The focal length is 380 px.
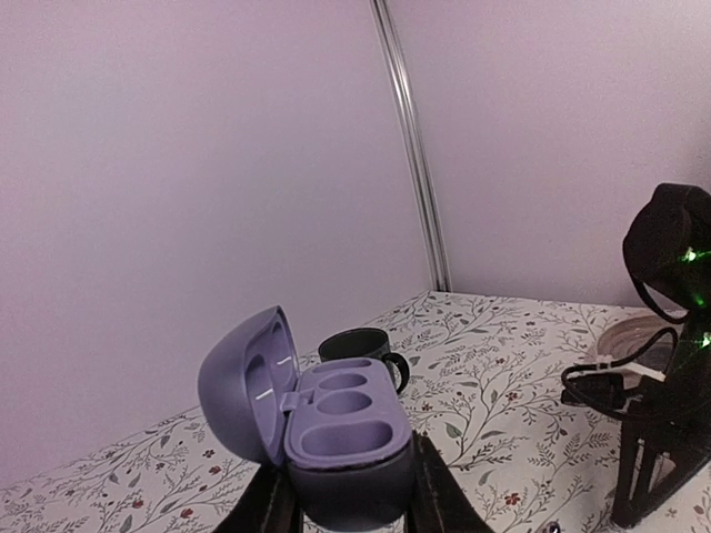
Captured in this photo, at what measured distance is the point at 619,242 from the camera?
55.4cm

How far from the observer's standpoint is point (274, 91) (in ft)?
2.037

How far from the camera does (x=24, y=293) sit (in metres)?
0.385

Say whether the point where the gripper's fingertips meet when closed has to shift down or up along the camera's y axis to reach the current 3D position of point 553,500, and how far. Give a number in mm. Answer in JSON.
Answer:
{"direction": "down", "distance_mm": 151}

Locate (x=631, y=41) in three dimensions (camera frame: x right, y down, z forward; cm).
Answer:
(45.0, -35.5, 42.3)

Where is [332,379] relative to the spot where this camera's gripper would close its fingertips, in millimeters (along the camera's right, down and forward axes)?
(-6, -18, 10)

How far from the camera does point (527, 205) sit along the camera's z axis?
0.682 metres

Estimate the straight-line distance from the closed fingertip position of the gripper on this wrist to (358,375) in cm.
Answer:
2.2

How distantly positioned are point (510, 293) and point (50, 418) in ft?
2.886

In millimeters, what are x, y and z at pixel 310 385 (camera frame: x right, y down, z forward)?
(-11, 34, 100)

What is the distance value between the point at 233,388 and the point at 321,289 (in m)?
0.634

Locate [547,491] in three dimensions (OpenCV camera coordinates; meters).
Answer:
(0.170, 0.200, 0.258)

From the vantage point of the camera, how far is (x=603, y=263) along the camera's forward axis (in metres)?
0.587

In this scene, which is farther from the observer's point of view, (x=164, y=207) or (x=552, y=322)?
(x=552, y=322)

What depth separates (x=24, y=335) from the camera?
1.258 feet

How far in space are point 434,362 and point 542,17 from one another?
2.064 ft

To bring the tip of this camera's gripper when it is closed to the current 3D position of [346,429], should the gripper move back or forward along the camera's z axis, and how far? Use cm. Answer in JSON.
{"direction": "back", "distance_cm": 1.8}

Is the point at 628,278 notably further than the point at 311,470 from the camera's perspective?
Yes

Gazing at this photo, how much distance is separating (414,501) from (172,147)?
578 millimetres

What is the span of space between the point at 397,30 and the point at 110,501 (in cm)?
102.7

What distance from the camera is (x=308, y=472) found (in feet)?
0.209

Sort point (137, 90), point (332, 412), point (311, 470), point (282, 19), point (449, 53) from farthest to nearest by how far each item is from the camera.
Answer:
point (449, 53) → point (282, 19) → point (137, 90) → point (332, 412) → point (311, 470)

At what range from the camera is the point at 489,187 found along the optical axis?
2.415 feet

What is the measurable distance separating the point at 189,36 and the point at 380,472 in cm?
67.0

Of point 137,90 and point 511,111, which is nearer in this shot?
point 137,90

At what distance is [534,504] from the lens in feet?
0.819

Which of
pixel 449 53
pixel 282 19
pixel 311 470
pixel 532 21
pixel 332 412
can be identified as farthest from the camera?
pixel 449 53
